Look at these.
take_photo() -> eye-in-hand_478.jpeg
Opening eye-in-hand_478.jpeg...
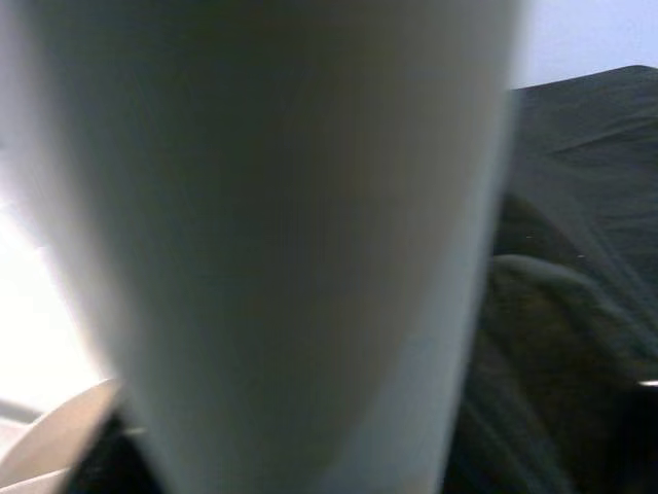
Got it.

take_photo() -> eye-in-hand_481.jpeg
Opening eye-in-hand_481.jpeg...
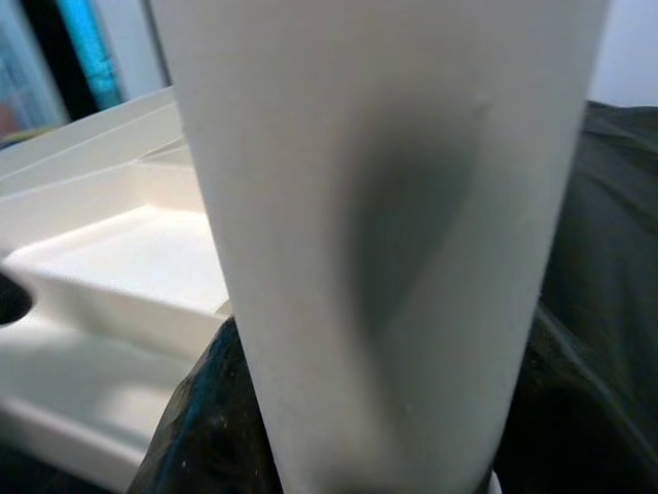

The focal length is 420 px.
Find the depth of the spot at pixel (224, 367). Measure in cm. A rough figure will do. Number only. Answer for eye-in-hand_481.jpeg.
6
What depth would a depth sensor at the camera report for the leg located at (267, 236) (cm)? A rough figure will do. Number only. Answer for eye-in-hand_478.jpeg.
11
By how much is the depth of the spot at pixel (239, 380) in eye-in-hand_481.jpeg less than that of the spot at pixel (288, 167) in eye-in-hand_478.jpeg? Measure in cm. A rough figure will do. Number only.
5
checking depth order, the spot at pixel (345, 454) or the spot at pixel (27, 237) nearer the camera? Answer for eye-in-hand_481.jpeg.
spot at pixel (345, 454)
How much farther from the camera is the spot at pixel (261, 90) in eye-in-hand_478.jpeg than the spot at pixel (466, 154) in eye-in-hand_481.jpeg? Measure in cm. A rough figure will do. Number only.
4
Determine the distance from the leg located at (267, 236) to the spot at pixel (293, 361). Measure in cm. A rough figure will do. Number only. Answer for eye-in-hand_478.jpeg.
3
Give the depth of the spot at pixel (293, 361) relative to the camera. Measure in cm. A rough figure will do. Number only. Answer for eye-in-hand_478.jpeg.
11
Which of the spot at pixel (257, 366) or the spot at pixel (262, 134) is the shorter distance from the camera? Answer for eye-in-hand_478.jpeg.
spot at pixel (262, 134)
